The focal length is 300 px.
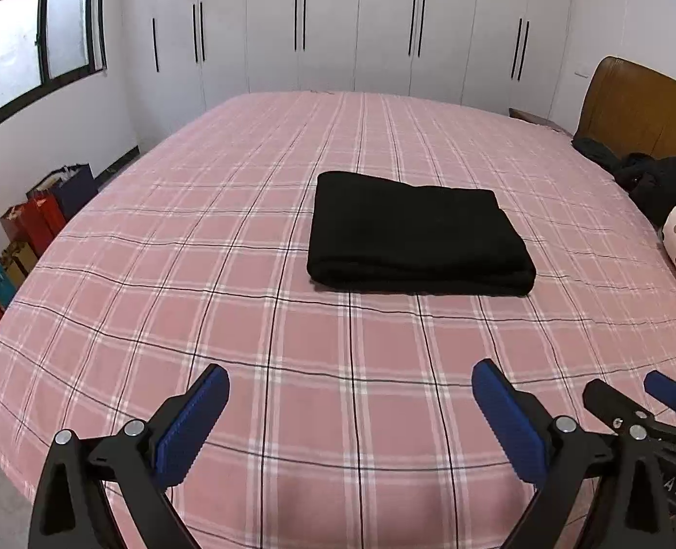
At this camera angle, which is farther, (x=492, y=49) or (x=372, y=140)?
(x=492, y=49)

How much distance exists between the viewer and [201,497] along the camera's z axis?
16.2cm

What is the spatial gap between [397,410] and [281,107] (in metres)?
1.027

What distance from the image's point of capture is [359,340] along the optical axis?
273 millimetres

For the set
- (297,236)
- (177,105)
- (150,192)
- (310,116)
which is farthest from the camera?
(177,105)

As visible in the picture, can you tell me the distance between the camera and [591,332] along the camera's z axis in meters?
0.270

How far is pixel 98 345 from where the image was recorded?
0.247 m

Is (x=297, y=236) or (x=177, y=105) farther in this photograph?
(x=177, y=105)

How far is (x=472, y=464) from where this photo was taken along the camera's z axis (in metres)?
0.185

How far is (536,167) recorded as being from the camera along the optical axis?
646 millimetres

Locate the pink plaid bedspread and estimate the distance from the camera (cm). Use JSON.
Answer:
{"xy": [205, 261], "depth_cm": 34.5}

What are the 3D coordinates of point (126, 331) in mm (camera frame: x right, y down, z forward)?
(-236, 63, 265)

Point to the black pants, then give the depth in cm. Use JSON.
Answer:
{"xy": [418, 237], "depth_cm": 35.9}

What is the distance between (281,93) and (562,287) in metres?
1.287

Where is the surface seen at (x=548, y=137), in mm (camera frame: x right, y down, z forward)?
(934, -621, 980)

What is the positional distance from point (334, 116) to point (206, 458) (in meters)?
0.897

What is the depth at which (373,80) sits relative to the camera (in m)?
1.681

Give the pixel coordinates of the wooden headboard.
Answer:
(651, 106)

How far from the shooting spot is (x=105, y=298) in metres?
0.296

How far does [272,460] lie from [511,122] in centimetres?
150.4
